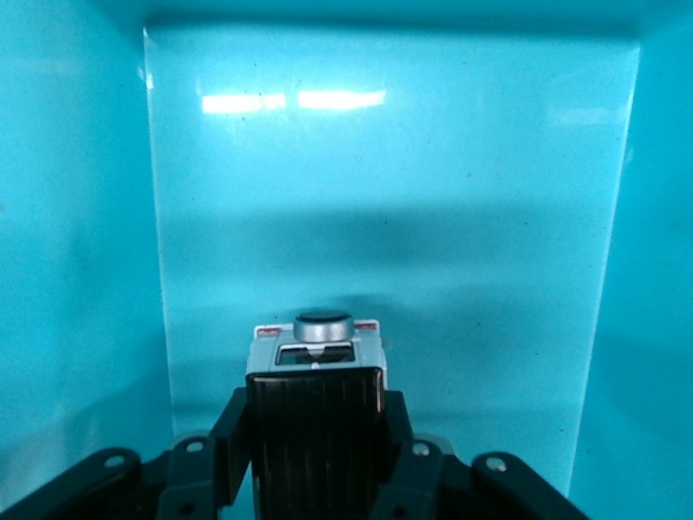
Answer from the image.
### Compare the spot at [353, 60] with the spot at [18, 191]: which one is closer to the camera?
spot at [18, 191]

### Estimate depth: the jeep at [315, 406]. (in cm) A rough figure will do. Just the number.
14

### Does the spot at [473, 438] lie beyond 30 cm of the camera?
No.

### What is the distance between the camera and the spot at [636, 218], in cm? A rough figure will do. Just the number.
19

